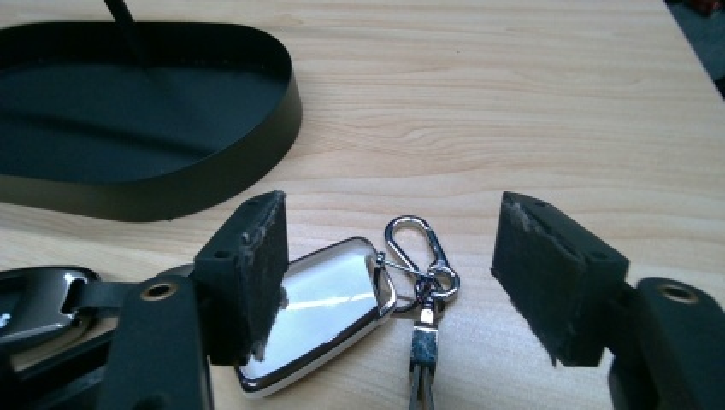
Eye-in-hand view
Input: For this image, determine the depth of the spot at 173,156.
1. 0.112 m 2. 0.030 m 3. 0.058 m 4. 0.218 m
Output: 4.
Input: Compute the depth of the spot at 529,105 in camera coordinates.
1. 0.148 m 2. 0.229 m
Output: 2.
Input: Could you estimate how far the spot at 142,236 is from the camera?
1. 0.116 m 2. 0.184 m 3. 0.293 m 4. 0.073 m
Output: 2.
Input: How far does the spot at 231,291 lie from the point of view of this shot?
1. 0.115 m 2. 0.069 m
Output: 2.
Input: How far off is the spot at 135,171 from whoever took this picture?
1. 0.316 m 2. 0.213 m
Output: 2.
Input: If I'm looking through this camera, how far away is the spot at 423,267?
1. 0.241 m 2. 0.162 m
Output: 2.
